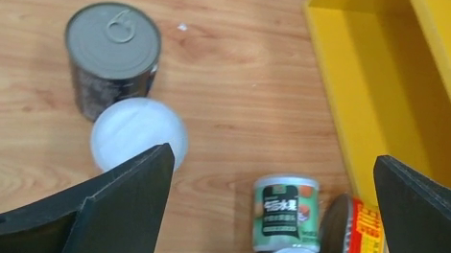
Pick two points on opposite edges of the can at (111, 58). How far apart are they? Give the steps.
Actual span ≈ 7.0 cm
Edge pixels: (70, 66), (159, 51)
Span in the image = sqrt((159 - 70)^2 + (66 - 51)^2) = 90 px
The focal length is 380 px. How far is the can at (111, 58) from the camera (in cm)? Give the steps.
Depth = focal length * actual span / span in the image = 380 * 7.0 / 90 = 29.6 cm
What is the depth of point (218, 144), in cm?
42.1
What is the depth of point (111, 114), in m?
0.267
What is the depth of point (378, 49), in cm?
56.8
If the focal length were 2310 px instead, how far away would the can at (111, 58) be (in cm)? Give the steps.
Depth = focal length * actual span / span in the image = 2310 * 7.0 / 90 = 179.7 cm
